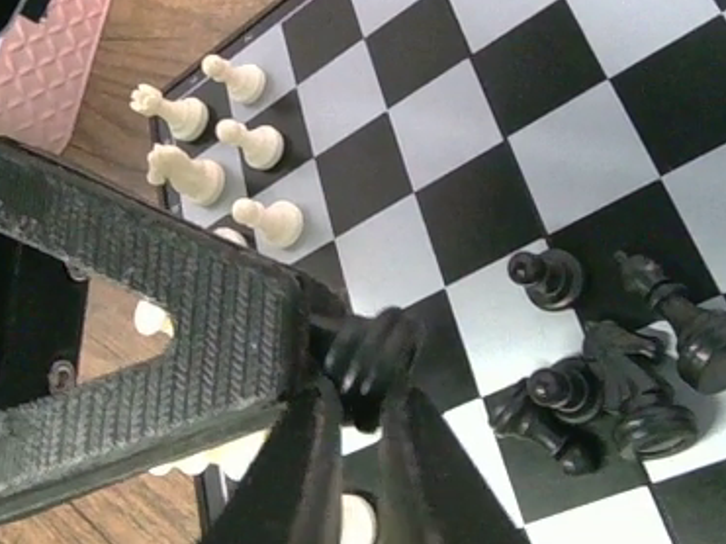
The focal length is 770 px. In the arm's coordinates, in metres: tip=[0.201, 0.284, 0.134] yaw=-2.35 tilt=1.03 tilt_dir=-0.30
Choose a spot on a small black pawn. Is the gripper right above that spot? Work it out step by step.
Small black pawn: pixel (552, 276)
Spot straight below the gripper: (359, 436)
Error right in the image ≈ -0.011 m, after correcting for the viewing angle (in raw pixels, the point is right of the landing spot)
Error up in the image ≈ 0.044 m
Image right, in the arm's axes = (cos(yaw), sin(yaw)) = (cos(-2.35), sin(-2.35)) = (-0.703, -0.711)
Image up, in the arm's axes = (-sin(yaw), cos(yaw)) = (0.711, -0.703)
Move = error right × image right + error up × image up = -0.011 × (-0.703, -0.711) + 0.044 × (0.711, -0.703) = (0.039, -0.023) m
Target = tip + move = (0.201, 0.284) + (0.039, -0.023) = (0.240, 0.261) m
Distance to move = √(0.039² + (-0.023)²) = 0.045 m
Lined up (within 0.02 m)? 0.045 ≥ 0.02, so no
